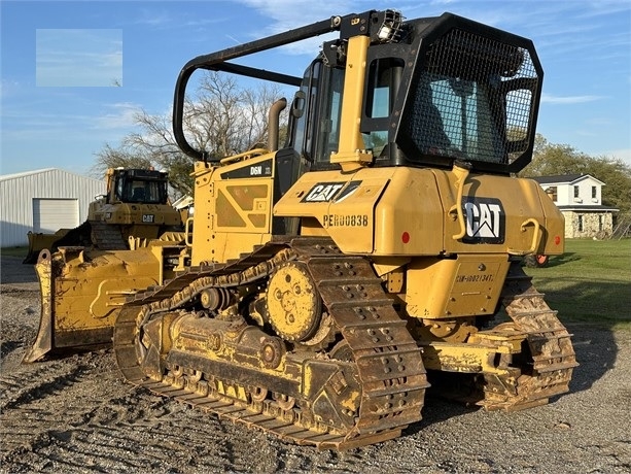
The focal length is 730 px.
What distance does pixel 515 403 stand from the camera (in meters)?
6.76

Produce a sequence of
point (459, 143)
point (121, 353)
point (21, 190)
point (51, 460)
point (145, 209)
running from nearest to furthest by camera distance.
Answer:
point (51, 460)
point (459, 143)
point (121, 353)
point (145, 209)
point (21, 190)

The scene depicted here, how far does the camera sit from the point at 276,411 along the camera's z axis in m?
6.27

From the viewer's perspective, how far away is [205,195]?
8.16 meters

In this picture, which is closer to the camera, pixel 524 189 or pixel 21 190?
pixel 524 189

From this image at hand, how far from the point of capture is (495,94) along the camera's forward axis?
683 centimetres

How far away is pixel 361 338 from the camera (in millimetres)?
5269

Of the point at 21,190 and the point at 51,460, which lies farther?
the point at 21,190

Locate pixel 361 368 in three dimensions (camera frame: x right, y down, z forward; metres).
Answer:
(0.32, 0.92, 5.11)

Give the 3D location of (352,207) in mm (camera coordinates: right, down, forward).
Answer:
(282, -223, 5543)

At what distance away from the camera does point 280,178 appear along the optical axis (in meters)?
7.09

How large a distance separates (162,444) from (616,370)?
5.97 meters

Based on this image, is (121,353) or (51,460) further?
(121,353)

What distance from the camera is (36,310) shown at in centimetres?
1334

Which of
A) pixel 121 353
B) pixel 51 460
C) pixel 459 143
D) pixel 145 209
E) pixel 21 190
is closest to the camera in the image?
pixel 51 460

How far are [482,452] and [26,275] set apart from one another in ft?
63.6

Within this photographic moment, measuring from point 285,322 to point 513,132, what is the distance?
113 inches

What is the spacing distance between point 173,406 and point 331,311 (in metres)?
2.51

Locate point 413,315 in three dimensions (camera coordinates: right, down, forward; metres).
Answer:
(0.82, 0.66, 6.15)

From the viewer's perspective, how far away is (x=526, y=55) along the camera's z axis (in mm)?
6936

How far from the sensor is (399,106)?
585cm

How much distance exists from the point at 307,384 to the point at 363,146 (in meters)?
2.00

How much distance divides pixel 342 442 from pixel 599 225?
66.3 m
